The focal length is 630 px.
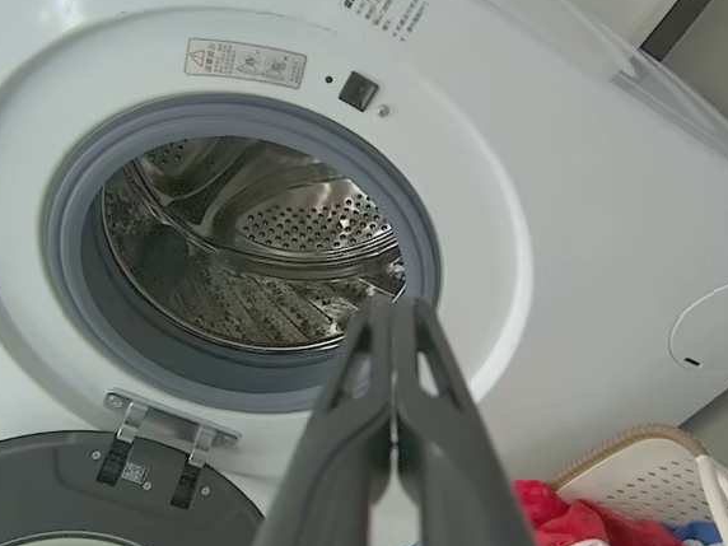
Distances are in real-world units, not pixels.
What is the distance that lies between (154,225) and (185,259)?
0.203 ft

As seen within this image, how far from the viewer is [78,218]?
0.522 m

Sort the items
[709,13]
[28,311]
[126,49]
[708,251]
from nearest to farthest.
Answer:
[126,49] → [708,251] → [28,311] → [709,13]

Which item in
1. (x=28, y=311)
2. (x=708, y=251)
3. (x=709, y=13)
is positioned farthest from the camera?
(x=709, y=13)

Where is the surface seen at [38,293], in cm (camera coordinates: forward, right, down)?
(57.5, -29.4, 1.8)

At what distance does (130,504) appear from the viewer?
1.994ft

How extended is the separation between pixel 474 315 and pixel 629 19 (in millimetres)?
665

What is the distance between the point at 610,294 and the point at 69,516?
0.526m

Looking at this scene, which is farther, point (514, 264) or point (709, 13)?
point (709, 13)

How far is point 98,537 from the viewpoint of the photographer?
0.586 m

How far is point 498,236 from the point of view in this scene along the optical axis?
20.21 inches

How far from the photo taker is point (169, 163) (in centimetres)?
89.6

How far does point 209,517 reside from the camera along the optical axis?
24.91 inches

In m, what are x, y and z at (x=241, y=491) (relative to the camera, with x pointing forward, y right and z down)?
(0.661, -0.129, 0.229)

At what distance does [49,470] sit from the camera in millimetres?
590

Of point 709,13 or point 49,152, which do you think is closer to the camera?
point 49,152

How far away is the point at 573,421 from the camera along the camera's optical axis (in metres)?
0.624

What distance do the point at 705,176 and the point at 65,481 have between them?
612 millimetres

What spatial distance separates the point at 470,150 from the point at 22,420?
1.725ft

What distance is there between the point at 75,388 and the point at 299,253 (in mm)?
403

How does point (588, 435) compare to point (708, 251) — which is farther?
point (588, 435)

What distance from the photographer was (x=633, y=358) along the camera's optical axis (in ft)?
1.872

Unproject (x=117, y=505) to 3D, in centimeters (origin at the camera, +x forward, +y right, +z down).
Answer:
(60.2, -23.5, 22.2)
